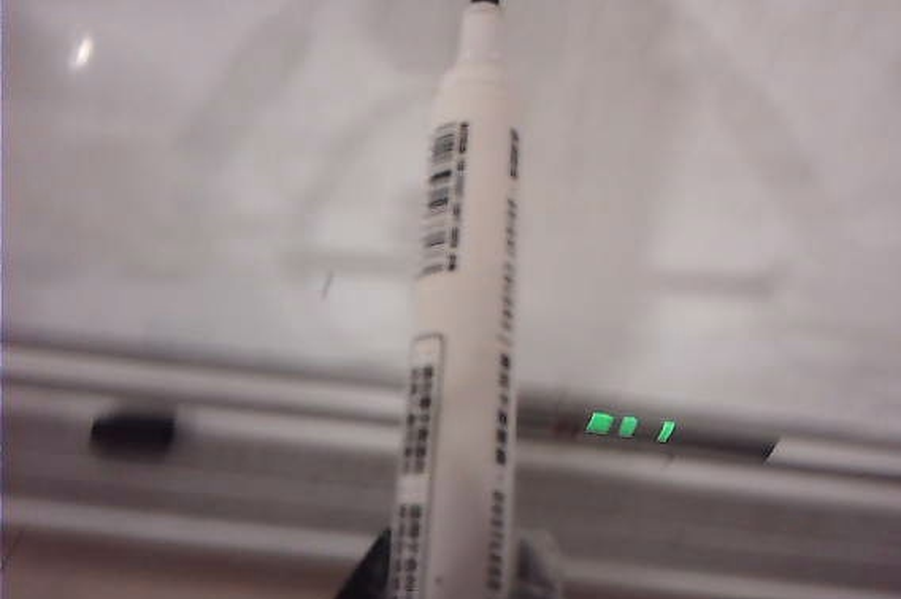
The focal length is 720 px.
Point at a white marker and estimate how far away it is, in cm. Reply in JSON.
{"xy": [462, 309], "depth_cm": 9.3}
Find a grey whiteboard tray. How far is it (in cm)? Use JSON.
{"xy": [825, 515], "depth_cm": 35.1}
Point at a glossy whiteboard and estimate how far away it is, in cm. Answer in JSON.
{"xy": [762, 135], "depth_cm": 21.8}
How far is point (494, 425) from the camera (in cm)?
8.9
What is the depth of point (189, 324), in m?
0.314
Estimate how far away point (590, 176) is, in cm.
23.5
